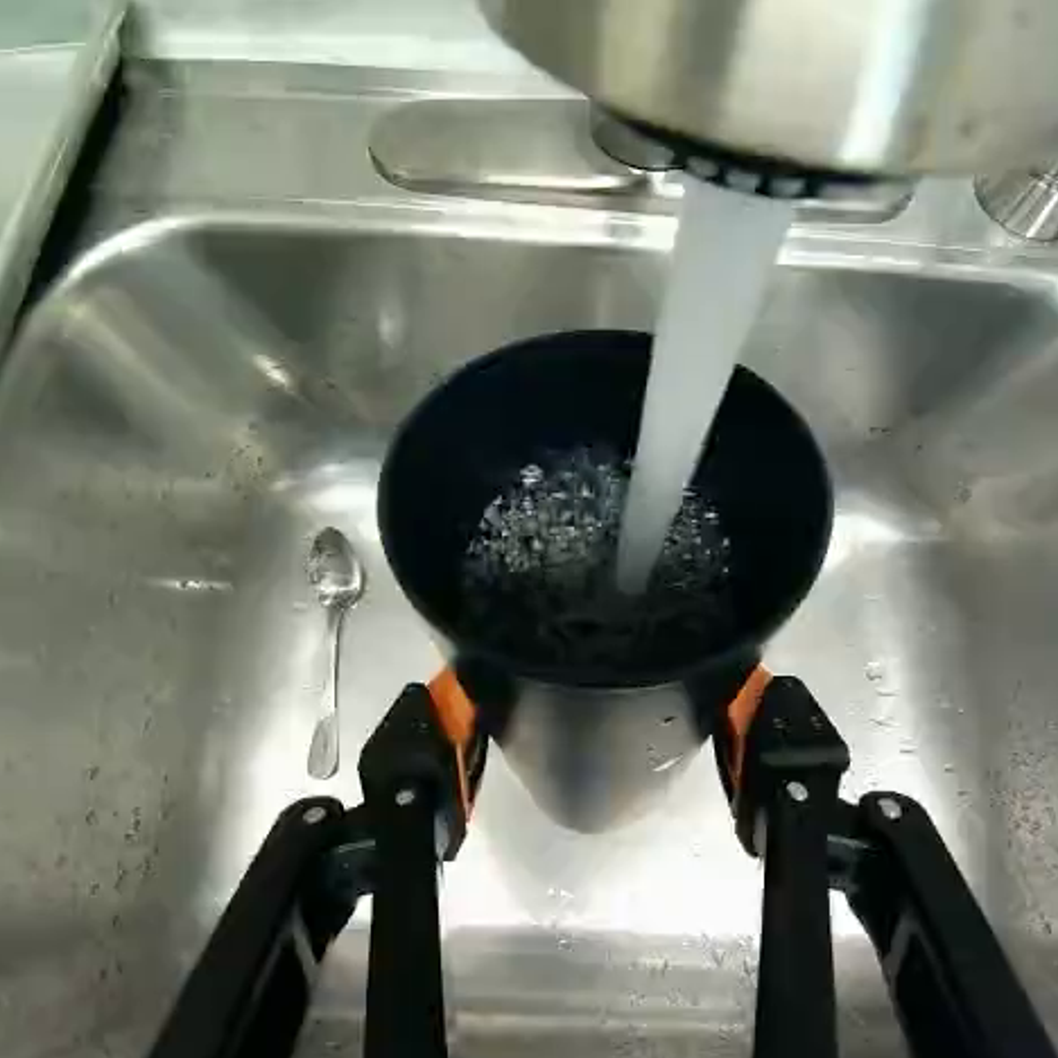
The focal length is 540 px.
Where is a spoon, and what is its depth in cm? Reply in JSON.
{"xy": [335, 570], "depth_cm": 39.1}
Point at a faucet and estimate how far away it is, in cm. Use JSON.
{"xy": [1038, 202], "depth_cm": 25.2}
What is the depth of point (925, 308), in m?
0.272
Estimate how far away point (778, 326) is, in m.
0.289
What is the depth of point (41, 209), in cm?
21.4
